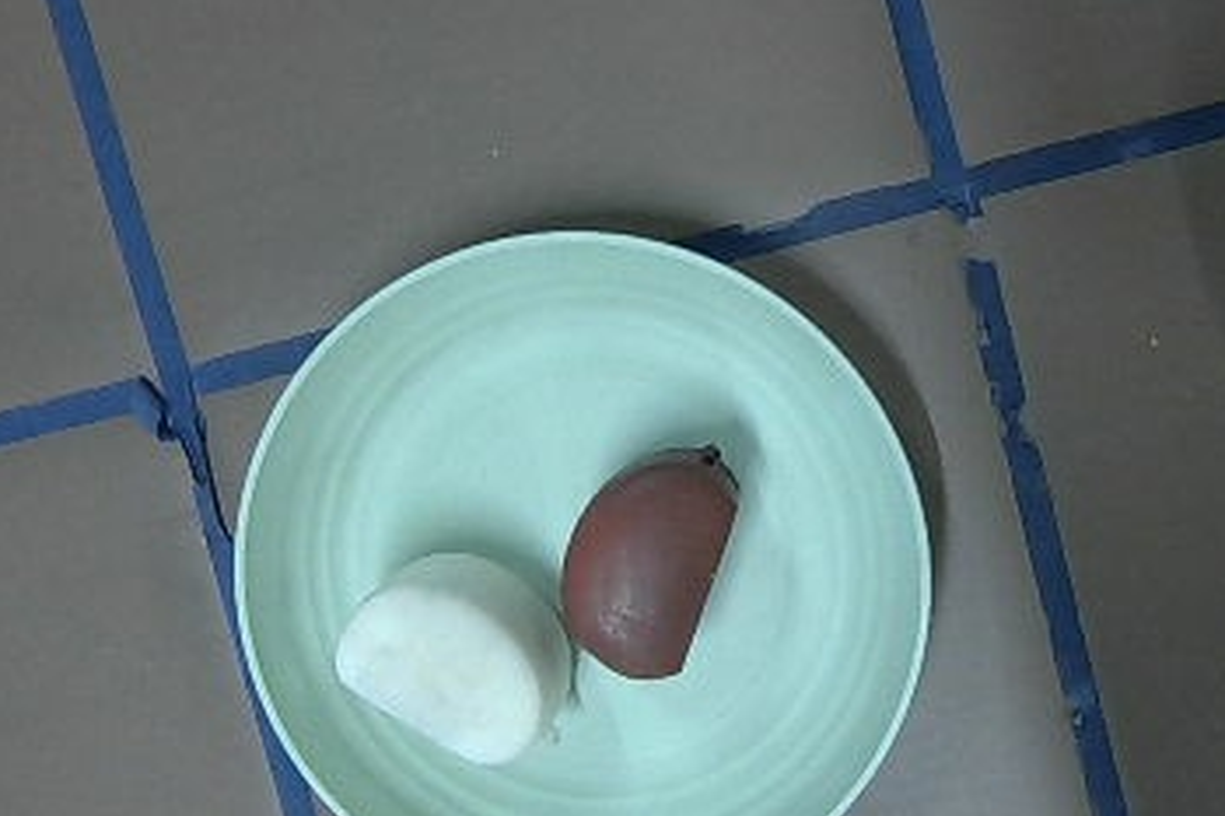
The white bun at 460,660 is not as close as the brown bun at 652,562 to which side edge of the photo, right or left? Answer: Right.
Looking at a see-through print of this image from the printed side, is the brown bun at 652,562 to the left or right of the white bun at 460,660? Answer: Right.
